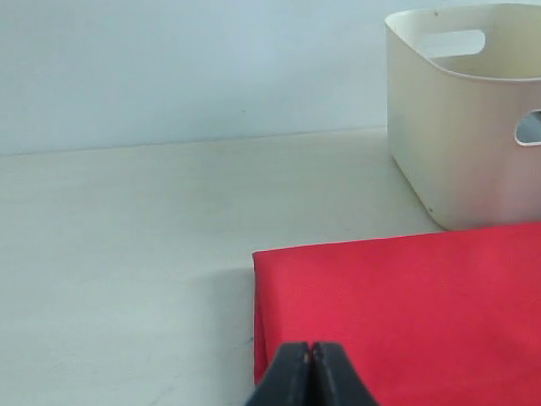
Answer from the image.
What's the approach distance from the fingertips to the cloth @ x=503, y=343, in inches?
8.1 in
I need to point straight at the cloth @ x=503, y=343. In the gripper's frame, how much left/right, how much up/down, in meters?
Right 0.126 m; down 0.117 m
